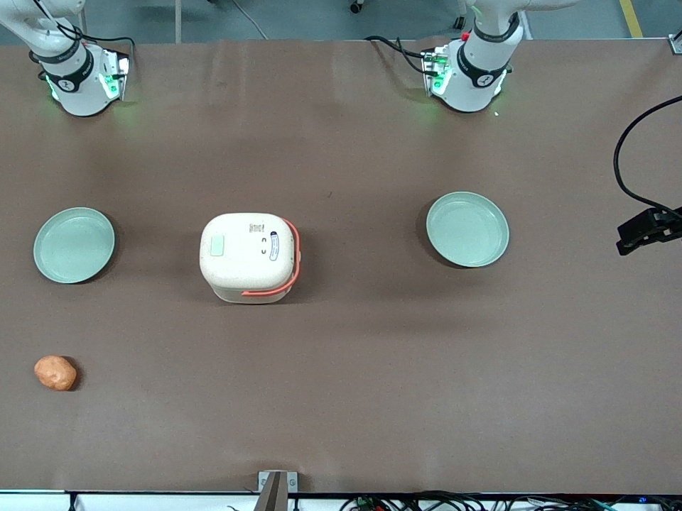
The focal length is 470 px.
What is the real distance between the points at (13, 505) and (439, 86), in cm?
141.8
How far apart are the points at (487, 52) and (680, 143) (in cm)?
61.4
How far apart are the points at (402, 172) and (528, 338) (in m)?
0.496
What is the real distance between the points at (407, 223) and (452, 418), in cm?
46.0
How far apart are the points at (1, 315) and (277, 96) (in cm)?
89.1
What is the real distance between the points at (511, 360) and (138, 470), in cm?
83.9
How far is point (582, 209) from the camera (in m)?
1.168
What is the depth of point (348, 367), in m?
1.040
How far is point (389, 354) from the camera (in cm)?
104.8
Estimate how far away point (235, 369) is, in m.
1.045
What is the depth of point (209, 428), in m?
1.003
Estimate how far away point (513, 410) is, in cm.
99.8
